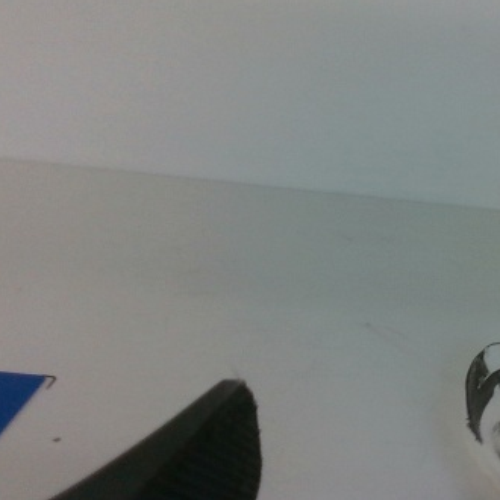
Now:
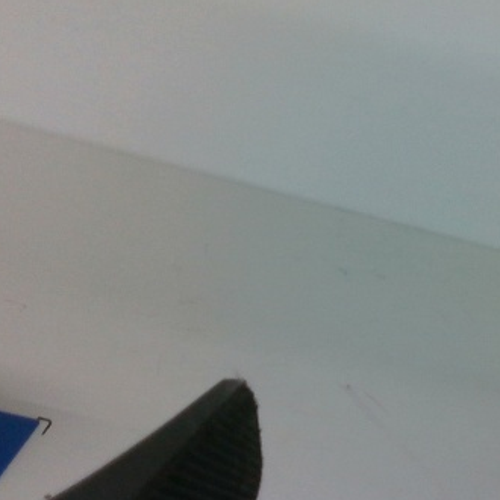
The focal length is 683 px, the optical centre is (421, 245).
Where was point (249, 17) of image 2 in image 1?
[223, 6]
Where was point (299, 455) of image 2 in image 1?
[325, 381]
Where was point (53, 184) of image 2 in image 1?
[47, 199]
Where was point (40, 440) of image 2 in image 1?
[45, 393]
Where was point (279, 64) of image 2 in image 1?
[258, 50]
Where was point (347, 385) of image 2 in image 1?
[367, 323]
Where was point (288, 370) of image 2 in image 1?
[303, 316]
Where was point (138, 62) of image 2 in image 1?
[121, 71]
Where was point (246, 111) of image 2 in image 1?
[231, 104]
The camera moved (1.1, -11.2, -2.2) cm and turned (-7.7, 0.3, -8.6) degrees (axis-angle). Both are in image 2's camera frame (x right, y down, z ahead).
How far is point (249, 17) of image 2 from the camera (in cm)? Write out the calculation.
In image 1: (223, 6)
Lens distortion: small
With the camera's turn undone = (223, 6) rotated by (7.7, -0.3, 8.6) degrees = (254, -133)
Shift in y = -133 - 17 = -150 px
Pixels from centre = -133 - 245 = -378 px
Depth = (focal length * move down - pixels from centre * move ahead) / shift = (683 * (-11.2) - (-378) * (-2.2)) / (-150) = (-7649.6 - 831.6) / (-150) = -8481.2 / (-150) = 56.5 cm
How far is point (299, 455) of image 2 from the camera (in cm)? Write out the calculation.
In image 1: (325, 381)
Lens distortion: small
With the camera's turn undone = (325, 381) rotated by (7.7, -0.3, 8.6) degrees = (311, 272)
Shift in y = 272 - 455 = -183 px
Pixels from centre = 272 - 245 = 27 px
Depth = (focal length * move down - pixels from centre * move ahead) / shift = (683 * (-11.2) - 27 * (-2.2)) / (-183) = (-7649.6 - (-59.4)) / (-183) = -7590.2 / (-183) = 41.5 cm
